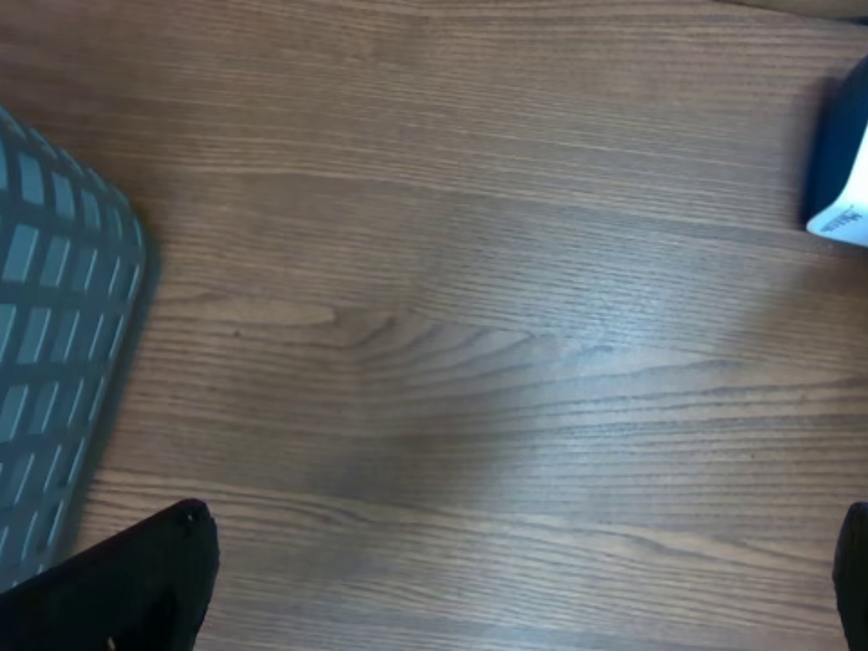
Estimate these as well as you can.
- the grey plastic basket @ (x=42, y=272) left/right of gripper: left
- fingertips to the grey plastic basket @ (x=42, y=272) along approach axis: 18cm
